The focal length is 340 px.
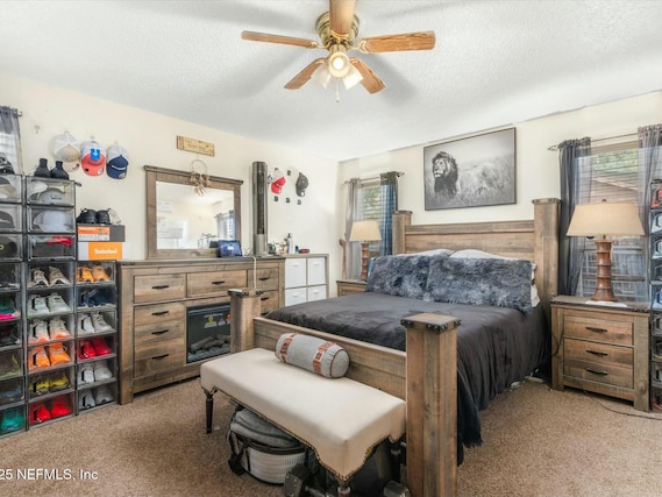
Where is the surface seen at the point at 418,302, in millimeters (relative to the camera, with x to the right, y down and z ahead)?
(755, 460, 2928)

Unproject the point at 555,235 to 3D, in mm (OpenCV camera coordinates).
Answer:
(2039, -117, 3041)

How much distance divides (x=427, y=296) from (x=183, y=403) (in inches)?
86.8

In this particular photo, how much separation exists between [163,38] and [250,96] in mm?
884

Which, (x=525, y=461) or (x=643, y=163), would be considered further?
(x=643, y=163)

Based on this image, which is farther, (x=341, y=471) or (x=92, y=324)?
(x=92, y=324)

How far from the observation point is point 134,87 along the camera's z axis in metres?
2.84

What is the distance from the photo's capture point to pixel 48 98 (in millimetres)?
2843

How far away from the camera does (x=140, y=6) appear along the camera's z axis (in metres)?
1.88

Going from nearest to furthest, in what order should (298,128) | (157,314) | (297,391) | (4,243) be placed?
1. (297,391)
2. (4,243)
3. (157,314)
4. (298,128)

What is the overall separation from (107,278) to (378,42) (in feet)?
8.70

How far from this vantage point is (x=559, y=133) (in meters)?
3.20

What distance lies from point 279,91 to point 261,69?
38 centimetres

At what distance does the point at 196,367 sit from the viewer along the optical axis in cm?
326

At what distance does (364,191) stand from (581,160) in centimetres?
253

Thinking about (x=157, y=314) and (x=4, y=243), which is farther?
(x=157, y=314)

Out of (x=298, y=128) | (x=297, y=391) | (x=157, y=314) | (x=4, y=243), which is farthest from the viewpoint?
(x=298, y=128)

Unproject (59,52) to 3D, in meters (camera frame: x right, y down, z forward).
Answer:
(-1.82, -1.31, 2.36)

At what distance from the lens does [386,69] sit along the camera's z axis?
2.48 meters

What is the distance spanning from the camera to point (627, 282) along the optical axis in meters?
2.86

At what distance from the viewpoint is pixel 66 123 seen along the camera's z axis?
2.93 metres

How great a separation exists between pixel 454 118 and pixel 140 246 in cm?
330

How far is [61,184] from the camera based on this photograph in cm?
264
